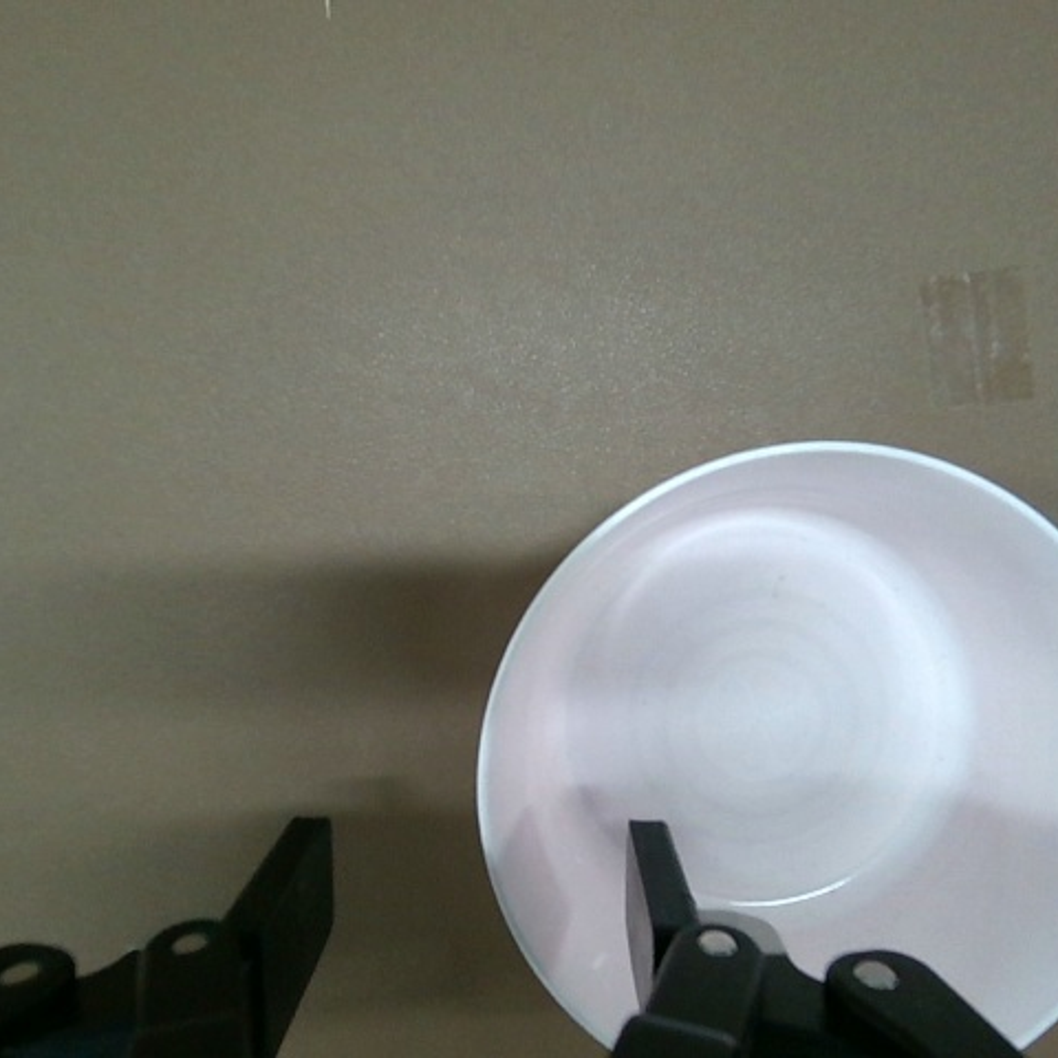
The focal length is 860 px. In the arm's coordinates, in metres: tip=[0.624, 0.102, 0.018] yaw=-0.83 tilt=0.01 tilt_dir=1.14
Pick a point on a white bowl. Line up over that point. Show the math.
White bowl: pixel (825, 655)
Spot straight below the gripper: (486, 802)
Error right in the image ≈ 0.076 m
Error up in the image ≈ 0.033 m
Image right, in the arm's axes = (cos(yaw), sin(yaw)) = (cos(-0.83), sin(-0.83)) = (0.675, -0.738)
Image up, in the arm's axes = (-sin(yaw), cos(yaw)) = (0.738, 0.675)
Move = error right × image right + error up × image up = 0.076 × (0.675, -0.738) + 0.033 × (0.738, 0.675) = (0.076, -0.034) m
New position = tip + move = (0.624, 0.102) + (0.076, -0.034) = (0.700, 0.068) m
Length of the move = √(0.076² + (-0.034)²) = 0.083 m
Lined up to begin with (within 0.02 m)? 0.083 ≥ 0.02, so no
